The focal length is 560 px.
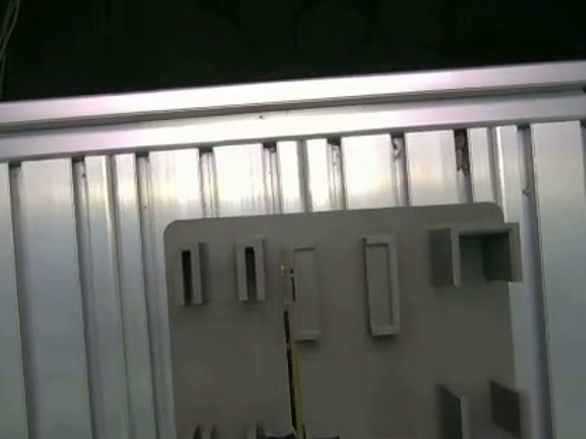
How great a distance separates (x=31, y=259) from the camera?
339 millimetres

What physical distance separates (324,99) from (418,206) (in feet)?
0.288

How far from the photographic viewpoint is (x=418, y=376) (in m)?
0.335

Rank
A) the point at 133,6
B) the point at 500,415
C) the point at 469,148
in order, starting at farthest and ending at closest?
the point at 133,6 > the point at 469,148 > the point at 500,415

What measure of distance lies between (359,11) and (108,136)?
97.2cm

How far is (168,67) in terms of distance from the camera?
3.863ft

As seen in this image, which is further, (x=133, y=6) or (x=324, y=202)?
(x=133, y=6)

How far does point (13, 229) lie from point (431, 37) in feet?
3.457

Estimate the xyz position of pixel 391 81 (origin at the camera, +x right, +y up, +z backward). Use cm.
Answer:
(6.1, 8.5, -35.2)

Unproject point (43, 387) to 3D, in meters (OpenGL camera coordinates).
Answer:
(-0.155, -0.104, -0.334)

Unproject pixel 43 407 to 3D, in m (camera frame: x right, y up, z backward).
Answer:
(-0.155, -0.116, -0.333)

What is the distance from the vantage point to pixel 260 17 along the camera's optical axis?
46.91 inches

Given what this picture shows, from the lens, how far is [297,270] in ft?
1.073

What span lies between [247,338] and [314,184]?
0.102 meters

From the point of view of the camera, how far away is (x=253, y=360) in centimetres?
33.2

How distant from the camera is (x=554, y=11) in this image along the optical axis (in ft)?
4.006

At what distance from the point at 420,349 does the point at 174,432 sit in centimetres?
15.9

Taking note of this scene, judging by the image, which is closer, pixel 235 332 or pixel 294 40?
pixel 235 332

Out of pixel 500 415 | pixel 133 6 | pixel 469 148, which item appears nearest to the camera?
pixel 500 415

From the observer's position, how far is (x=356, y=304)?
33.6 cm

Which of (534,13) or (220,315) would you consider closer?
(220,315)

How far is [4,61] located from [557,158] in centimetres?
116.1

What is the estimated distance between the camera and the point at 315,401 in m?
0.333
